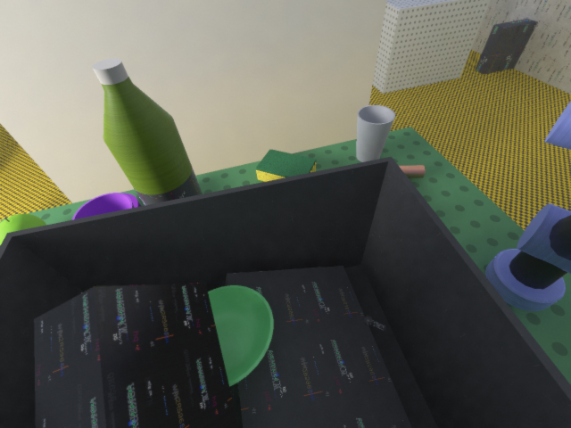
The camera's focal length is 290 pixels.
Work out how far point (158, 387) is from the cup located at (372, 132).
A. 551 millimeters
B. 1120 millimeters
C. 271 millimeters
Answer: A
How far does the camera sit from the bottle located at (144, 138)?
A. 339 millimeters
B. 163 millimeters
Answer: A
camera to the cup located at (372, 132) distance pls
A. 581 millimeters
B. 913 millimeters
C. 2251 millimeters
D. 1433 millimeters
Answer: A
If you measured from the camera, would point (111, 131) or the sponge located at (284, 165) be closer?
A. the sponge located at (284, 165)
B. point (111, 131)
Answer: B
